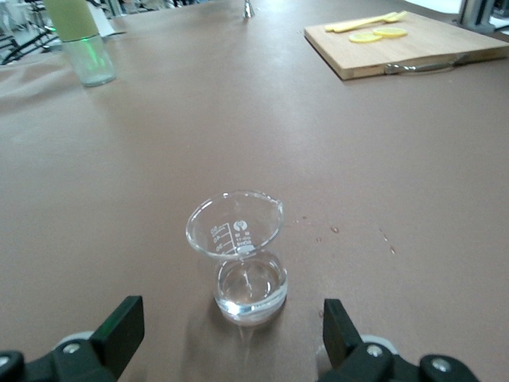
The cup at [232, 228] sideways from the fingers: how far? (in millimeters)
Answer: left by 5
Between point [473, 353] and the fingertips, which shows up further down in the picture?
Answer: point [473, 353]
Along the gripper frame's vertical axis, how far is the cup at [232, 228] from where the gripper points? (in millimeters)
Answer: up by 28
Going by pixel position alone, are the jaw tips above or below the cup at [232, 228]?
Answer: below
